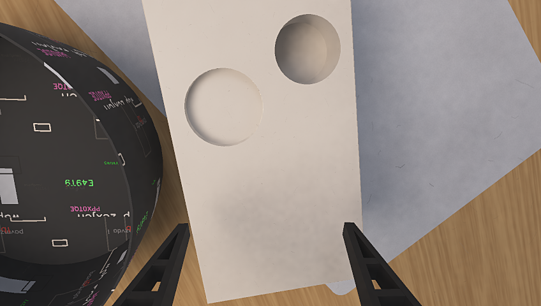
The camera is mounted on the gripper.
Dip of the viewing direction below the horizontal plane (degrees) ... 74
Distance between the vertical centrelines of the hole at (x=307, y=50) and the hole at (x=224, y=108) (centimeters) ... 5.0
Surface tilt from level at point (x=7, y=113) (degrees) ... 0
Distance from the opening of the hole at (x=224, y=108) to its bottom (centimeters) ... 0.5
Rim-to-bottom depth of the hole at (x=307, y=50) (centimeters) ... 2.6
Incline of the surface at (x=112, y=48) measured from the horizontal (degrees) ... 0
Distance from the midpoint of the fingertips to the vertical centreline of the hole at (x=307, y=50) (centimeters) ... 8.2
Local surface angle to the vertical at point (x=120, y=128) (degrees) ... 1
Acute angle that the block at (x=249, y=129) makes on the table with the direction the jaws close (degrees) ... 83
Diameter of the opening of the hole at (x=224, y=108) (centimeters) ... 3.9
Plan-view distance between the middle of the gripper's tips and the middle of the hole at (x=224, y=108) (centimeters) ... 5.4
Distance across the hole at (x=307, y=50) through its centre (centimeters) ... 3.3
